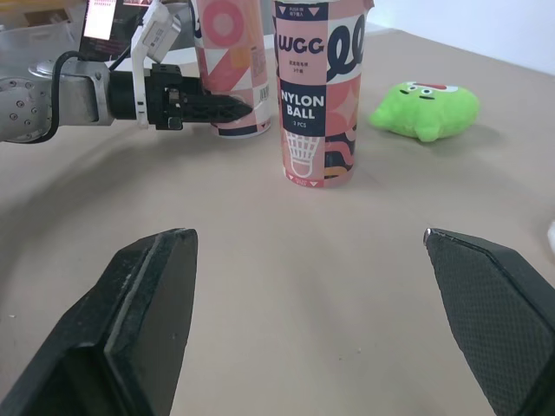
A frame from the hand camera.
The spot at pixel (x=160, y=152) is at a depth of 36.1 centimeters.
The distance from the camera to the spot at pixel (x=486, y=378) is 7.3 centimeters.
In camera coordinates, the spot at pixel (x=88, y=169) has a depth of 34.4 centimeters.
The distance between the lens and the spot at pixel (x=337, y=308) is 20.4 centimeters.
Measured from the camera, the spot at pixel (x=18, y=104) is 28.9 centimeters away.
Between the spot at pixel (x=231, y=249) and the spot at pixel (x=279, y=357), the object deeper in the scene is the spot at pixel (x=231, y=249).
